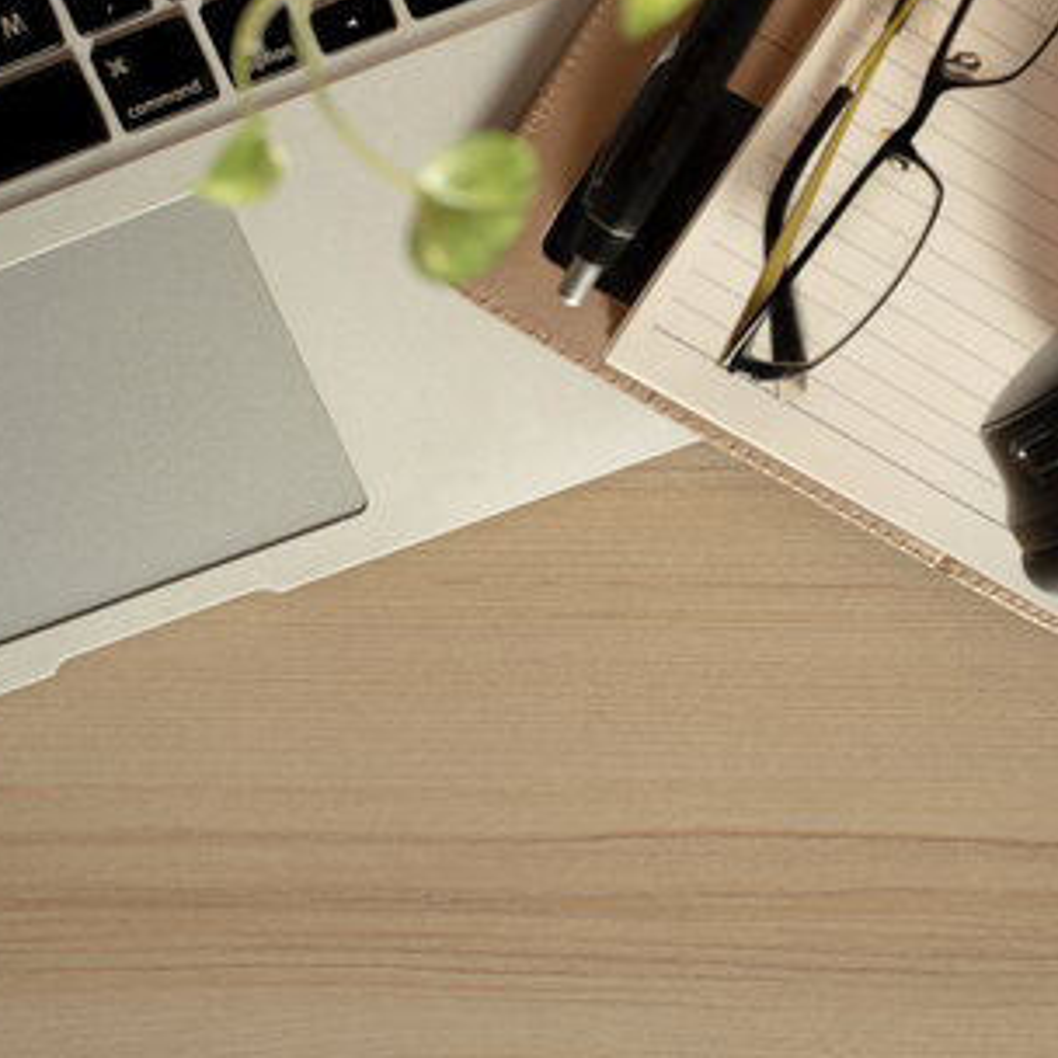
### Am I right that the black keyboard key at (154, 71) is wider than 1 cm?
yes

